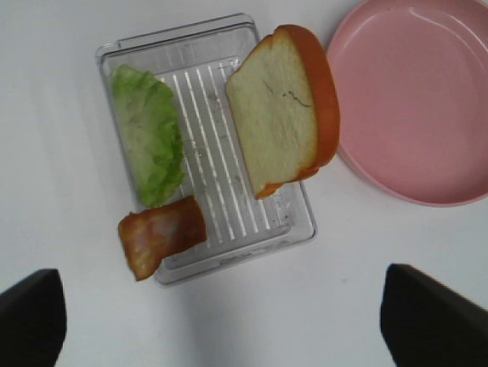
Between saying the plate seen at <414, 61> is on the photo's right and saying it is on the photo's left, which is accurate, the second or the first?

The first

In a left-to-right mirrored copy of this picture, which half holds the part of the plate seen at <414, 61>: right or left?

Left

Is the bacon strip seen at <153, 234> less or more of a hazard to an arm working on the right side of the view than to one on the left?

Less

